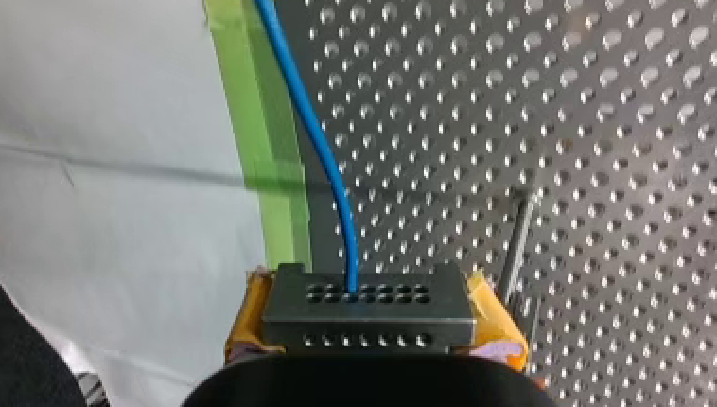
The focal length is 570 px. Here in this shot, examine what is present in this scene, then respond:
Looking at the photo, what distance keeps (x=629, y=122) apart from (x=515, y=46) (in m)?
0.07

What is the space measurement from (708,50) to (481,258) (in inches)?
6.88

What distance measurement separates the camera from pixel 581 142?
32.8cm

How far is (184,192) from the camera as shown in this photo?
456 millimetres

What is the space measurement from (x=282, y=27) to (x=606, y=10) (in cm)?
18.7

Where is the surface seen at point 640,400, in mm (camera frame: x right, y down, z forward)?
(193, 135, 390)

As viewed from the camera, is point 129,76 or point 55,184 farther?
point 55,184

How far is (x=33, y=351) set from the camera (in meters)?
0.64

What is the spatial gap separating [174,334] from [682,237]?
0.45 m

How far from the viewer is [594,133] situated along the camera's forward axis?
323 millimetres

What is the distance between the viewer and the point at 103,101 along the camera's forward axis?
17.48 inches

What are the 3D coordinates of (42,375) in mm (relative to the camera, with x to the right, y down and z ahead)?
(-359, 195, 644)

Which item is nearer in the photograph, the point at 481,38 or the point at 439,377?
the point at 439,377

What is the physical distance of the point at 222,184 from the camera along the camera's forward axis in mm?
437

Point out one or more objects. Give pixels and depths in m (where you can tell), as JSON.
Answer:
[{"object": "blue cable", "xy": [316, 141]}, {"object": "grey connector", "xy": [367, 305], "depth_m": 0.114}]

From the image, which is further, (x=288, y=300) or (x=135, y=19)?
(x=135, y=19)

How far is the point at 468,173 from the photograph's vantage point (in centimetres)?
36.1

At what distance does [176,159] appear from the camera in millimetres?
443
